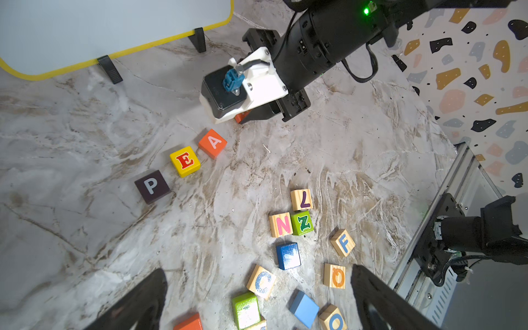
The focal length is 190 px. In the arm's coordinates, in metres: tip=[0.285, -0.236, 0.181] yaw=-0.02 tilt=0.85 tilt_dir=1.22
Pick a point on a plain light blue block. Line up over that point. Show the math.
Plain light blue block: at (305, 308)
Spot straight below the gripper: (217, 252)
Gap right in the image ≈ 0.121 m
Gap up in the image ≈ -0.070 m
Image right, in the arm's axes = (cos(yaw), sin(yaw)) = (cos(-0.02), sin(-0.02)) = (1.000, -0.020)
Image up, in the arm's axes = (-sin(yaw), cos(yaw)) = (0.020, 1.000)
Move = gap right × image right + gap up × image up = 0.121 × (1.000, -0.020) + (-0.070) × (0.020, 1.000) = (0.120, -0.072) m
Target = tip + move = (0.285, -0.236) + (0.120, -0.072) = (0.405, -0.308) m
Length of the move = √(0.120² + (-0.072)²) = 0.140 m
Lined up to begin with (within 0.02 m)? 0.140 ≥ 0.02, so no
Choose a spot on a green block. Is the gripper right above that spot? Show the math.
Green block: at (246, 312)
Spot straight below the gripper: (217, 252)
Gap right in the image ≈ 0.037 m
Gap up in the image ≈ -0.063 m
Image right, in the arm's axes = (cos(yaw), sin(yaw)) = (cos(-0.02), sin(-0.02)) = (1.000, -0.020)
Image up, in the arm's axes = (-sin(yaw), cos(yaw)) = (0.020, 1.000)
Move = gap right × image right + gap up × image up = 0.037 × (1.000, -0.020) + (-0.063) × (0.020, 1.000) = (0.036, -0.064) m
Target = tip + move = (0.285, -0.236) + (0.036, -0.064) = (0.321, -0.300) m
Length of the move = √(0.036² + (-0.064)²) = 0.073 m
Lined up (within 0.02 m)? 0.073 ≥ 0.02, so no
